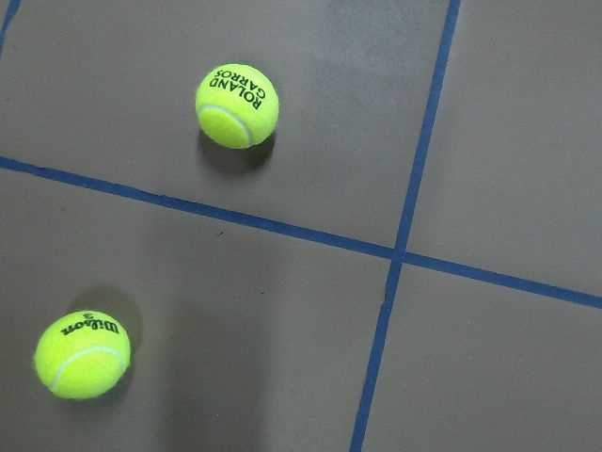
**Question:** What's the camera depth reading for pixel <537, 154>?
a. 66.1 cm b. 39.1 cm
**Answer:** b. 39.1 cm

**Question:** How far back is pixel <419, 348> relative to the Wilson ball at pixel <83, 354>, as seen by the camera?
a. 3.7 cm b. 9.1 cm c. 5.8 cm d. 2.4 cm
**Answer:** c. 5.8 cm

**Question:** From where this photo was taken, how far away is pixel <78, 261>?
a. 56.1 cm b. 18.7 cm c. 38.9 cm d. 27.0 cm
**Answer:** c. 38.9 cm

**Question:** Please report the distance between the lens and pixel <268, 163>.
a. 39.3 cm b. 166.6 cm c. 19.1 cm d. 80.9 cm
**Answer:** a. 39.3 cm

**Question:** Quick sanity check: pixel <237, 415> more than 20 cm out from the camera?
a. Yes b. No
**Answer:** a. Yes

**Question:** depth from camera for pixel <266, 269>
a. 22.1 cm b. 38.7 cm
**Answer:** b. 38.7 cm

